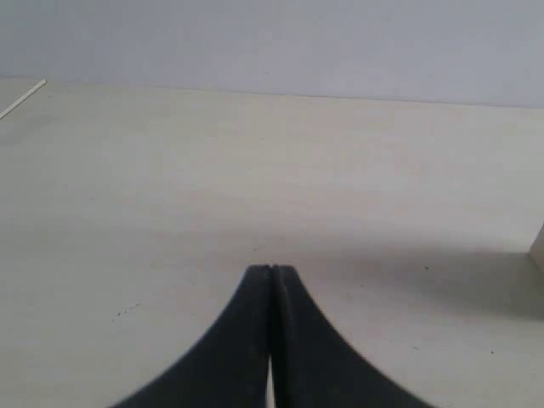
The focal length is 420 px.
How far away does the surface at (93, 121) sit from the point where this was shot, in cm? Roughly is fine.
approx. 57 centimeters
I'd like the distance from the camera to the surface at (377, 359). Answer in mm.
approx. 297 millimeters
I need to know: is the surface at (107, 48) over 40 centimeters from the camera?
yes
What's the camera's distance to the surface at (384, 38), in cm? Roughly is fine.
approx. 62 centimeters
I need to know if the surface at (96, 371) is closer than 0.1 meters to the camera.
no
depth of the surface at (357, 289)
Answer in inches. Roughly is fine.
approx. 14 inches
